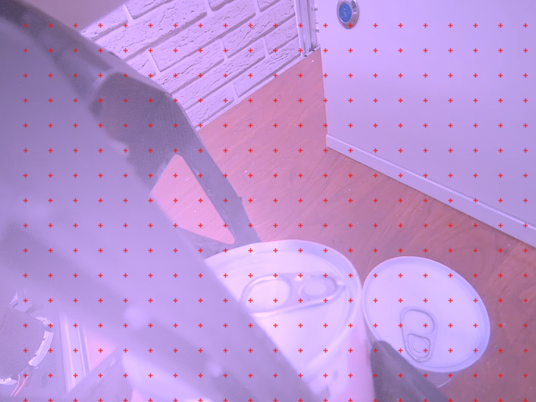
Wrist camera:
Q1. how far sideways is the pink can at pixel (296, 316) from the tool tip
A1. Right: 0.5 in.

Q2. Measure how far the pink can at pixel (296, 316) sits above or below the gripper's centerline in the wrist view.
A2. Up: 1.3 in.

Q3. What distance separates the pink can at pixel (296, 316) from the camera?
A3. 2.7 in.

